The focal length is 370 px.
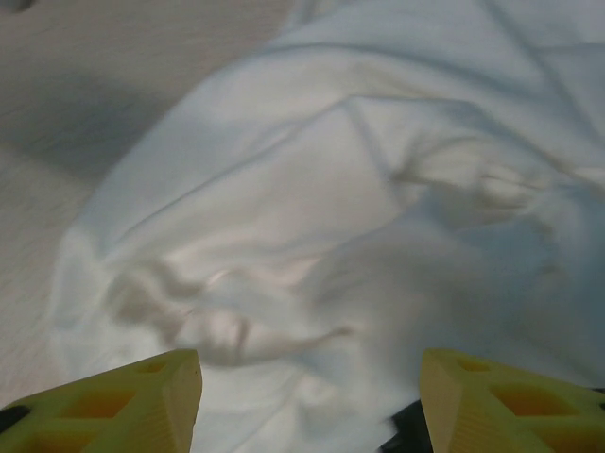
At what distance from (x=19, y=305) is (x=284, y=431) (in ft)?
0.766

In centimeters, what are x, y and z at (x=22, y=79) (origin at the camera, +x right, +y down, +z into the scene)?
(-27.9, -14.9, 36.2)

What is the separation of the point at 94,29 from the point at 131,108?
11.6 cm

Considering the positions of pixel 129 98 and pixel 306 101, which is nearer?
pixel 306 101

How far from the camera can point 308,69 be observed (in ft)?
0.725

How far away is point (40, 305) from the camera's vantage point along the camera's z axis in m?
0.279

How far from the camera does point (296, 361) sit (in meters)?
0.191

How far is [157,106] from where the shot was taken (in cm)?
30.9

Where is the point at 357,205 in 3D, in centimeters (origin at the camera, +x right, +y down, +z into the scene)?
(2.8, -1.3, 19.4)

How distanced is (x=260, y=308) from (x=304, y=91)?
0.434 feet

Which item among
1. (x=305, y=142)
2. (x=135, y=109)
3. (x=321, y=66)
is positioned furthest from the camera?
(x=135, y=109)

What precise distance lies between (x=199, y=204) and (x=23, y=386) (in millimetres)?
193

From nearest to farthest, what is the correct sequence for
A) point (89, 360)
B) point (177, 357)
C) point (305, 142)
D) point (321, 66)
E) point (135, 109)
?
point (177, 357)
point (305, 142)
point (321, 66)
point (89, 360)
point (135, 109)

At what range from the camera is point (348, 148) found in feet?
0.622

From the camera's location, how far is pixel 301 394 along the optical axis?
0.190 meters

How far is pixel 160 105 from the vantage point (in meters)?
0.308

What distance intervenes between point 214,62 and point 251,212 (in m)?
0.166

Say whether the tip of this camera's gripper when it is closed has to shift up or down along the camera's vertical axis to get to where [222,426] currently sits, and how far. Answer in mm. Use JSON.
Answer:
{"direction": "down", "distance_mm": 74}

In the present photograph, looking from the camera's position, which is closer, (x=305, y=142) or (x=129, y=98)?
(x=305, y=142)

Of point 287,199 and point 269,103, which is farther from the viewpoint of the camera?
point 269,103

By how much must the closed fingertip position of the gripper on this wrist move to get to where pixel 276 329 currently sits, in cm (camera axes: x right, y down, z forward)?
(-1.7, 2.1, 11.3)

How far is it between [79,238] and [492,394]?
0.897 ft

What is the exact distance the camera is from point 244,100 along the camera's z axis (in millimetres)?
235

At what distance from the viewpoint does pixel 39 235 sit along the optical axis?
0.299 meters

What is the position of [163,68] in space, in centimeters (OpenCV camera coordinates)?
(-12.3, -14.1, 32.0)

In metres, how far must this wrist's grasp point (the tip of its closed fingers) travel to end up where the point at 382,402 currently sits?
0.093

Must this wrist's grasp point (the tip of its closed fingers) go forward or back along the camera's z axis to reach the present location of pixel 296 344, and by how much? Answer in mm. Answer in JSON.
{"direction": "forward", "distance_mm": 103}
